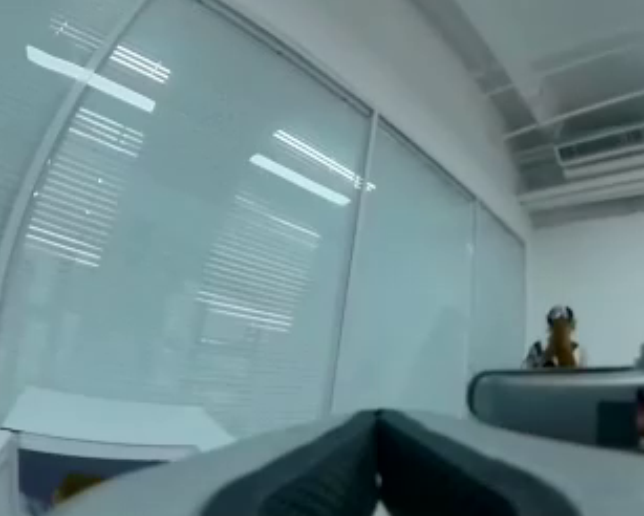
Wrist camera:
For my depth test, please say which of the point at (x=632, y=403) and the microwave at (x=99, y=445) is the farther object.
The microwave at (x=99, y=445).

Distance of the point at (x=544, y=122) from camera < 500 cm? (yes/no)
Yes.

Camera-to-point at (x=160, y=78) range?
Approx. 97.1 cm.

How much is the distance from the microwave at (x=99, y=445) to the point at (x=160, y=78)?
Approx. 109.0 cm.

